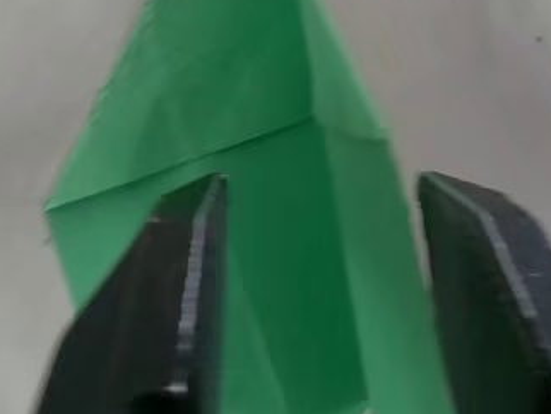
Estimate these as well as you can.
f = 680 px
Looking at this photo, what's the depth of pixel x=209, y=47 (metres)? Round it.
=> I'd say 0.14 metres.
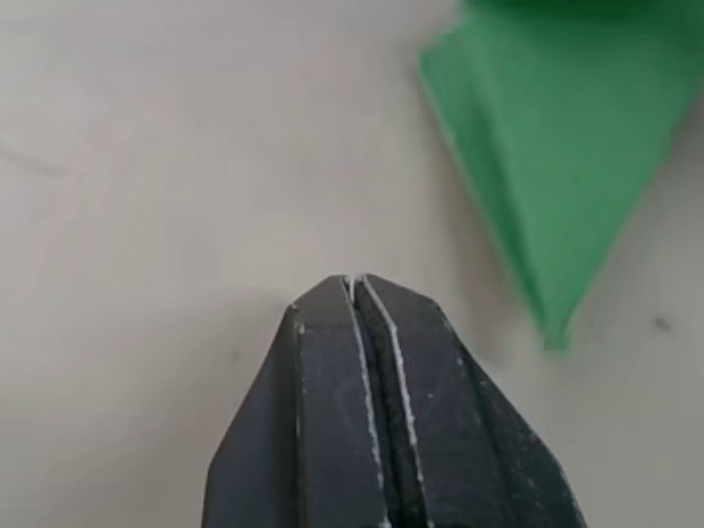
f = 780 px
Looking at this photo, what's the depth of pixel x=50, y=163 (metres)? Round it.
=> I'd say 0.13 metres.
